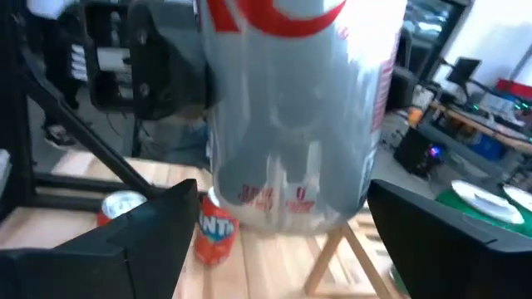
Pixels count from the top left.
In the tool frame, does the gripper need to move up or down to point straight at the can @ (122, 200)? down
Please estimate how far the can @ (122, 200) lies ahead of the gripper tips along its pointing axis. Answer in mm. 203 millimeters
